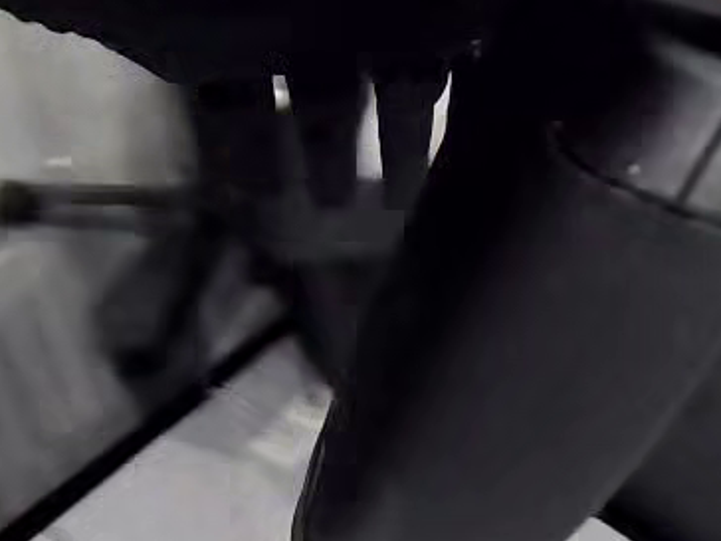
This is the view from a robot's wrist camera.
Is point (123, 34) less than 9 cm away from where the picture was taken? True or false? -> true
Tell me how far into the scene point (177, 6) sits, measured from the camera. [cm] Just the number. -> 5.8
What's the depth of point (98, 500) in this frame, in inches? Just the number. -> 36.7
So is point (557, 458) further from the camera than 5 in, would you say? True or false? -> false
